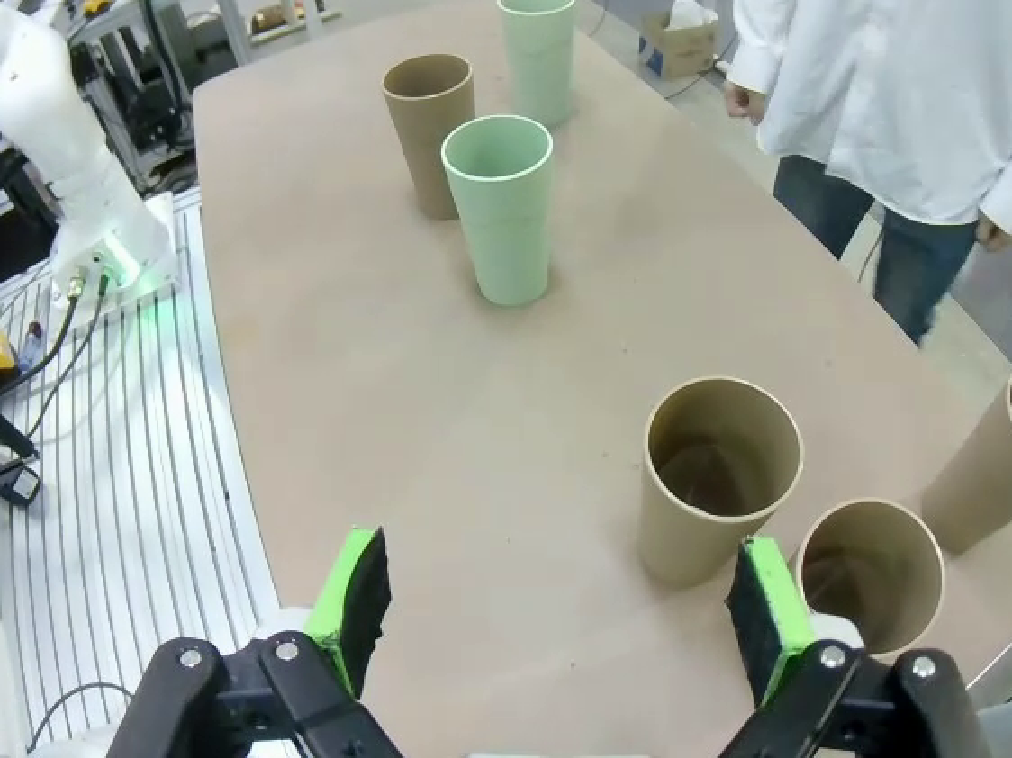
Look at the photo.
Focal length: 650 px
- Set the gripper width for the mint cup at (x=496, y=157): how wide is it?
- 0.073 m
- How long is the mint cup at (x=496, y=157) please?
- 0.172 m
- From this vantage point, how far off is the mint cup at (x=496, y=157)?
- 0.546 m
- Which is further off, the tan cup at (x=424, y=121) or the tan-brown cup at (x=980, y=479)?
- the tan cup
